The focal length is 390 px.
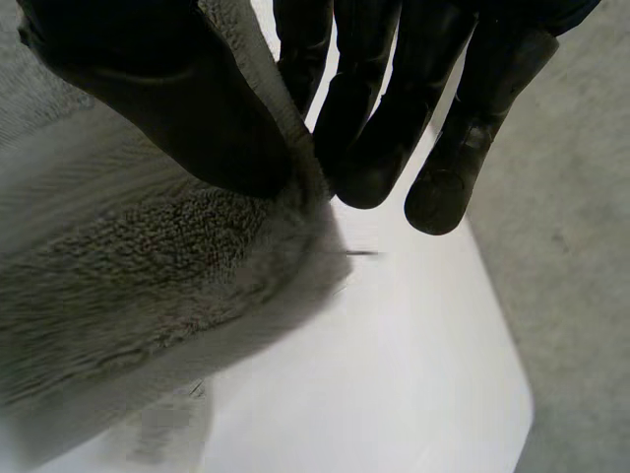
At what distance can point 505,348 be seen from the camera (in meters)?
0.565

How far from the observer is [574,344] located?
1.759 feet

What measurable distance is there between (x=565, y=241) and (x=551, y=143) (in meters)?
0.134

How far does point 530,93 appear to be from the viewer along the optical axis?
1.699 ft

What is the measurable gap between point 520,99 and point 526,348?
0.362m

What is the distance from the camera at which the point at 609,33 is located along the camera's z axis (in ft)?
1.496

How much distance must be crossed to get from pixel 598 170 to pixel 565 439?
1.280ft

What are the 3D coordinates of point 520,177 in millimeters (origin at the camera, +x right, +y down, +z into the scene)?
(295, -78, 545)

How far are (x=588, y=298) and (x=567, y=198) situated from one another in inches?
5.40

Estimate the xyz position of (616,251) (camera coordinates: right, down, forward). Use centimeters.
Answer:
(38.8, 2.4, 48.8)

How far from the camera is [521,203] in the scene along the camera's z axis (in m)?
0.549

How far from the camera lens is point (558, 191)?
517mm

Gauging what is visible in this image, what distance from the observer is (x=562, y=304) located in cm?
53.8

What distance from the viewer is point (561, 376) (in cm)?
55.4

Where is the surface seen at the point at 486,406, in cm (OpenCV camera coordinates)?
(22.3, 22.0, 48.9)

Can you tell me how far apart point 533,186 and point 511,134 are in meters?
0.079

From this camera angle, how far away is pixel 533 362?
57.6cm

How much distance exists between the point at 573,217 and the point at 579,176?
53 mm
